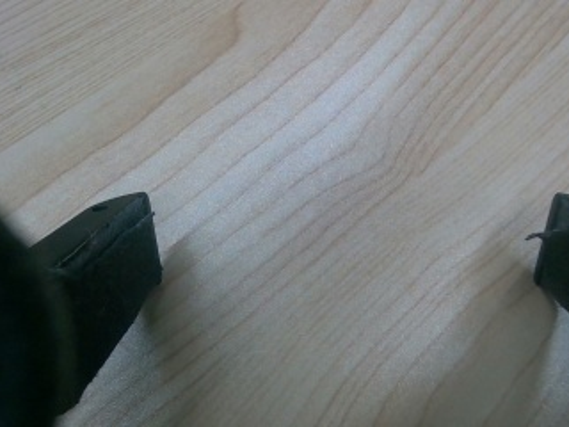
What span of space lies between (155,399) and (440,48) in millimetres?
133

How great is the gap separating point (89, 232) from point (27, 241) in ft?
0.15

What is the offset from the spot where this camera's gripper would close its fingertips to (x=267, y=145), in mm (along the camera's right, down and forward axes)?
(-25, -22, 5)

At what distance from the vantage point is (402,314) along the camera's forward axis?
3.67 inches

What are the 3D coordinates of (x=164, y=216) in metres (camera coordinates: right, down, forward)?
(-0.032, 0.001, 0.108)

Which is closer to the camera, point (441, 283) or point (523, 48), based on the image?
point (441, 283)

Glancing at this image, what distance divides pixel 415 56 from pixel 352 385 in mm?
104

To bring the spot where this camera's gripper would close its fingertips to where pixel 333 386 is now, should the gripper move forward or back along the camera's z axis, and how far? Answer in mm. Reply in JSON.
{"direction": "back", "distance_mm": 22}

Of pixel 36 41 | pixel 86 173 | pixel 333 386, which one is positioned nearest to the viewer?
pixel 333 386

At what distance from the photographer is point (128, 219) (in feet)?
0.26

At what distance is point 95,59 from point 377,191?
0.10 metres

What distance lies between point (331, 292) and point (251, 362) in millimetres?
25

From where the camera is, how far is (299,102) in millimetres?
121

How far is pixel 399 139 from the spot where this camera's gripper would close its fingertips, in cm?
2.8

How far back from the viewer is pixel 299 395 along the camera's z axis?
0.09 meters

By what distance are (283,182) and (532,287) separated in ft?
0.23

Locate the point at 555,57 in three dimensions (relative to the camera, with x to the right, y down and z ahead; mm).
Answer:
(92, -53, 122)

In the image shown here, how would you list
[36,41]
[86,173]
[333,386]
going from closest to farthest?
[333,386] → [86,173] → [36,41]

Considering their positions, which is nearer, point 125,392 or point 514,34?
point 125,392

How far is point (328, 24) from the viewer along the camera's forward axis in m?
0.13

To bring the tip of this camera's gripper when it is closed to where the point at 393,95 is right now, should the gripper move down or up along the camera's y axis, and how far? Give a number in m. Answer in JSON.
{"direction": "up", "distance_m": 0.039}

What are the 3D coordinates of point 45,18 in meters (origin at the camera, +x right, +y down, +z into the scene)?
(-0.083, -0.068, 0.141)

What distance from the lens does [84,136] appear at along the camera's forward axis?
12.0 cm

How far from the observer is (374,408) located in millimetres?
86

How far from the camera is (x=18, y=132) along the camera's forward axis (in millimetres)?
122

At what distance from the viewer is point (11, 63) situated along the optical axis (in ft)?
0.44
